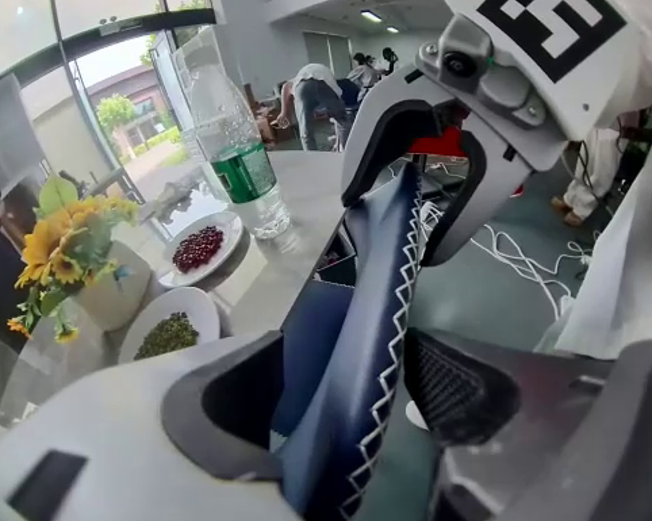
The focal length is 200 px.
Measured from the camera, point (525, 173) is 2.9 inches away.
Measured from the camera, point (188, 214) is 15.7 inches away.
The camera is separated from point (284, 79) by 131.0 inches.
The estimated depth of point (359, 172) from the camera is 5.3 inches.
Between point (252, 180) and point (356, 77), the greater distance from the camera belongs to point (356, 77).
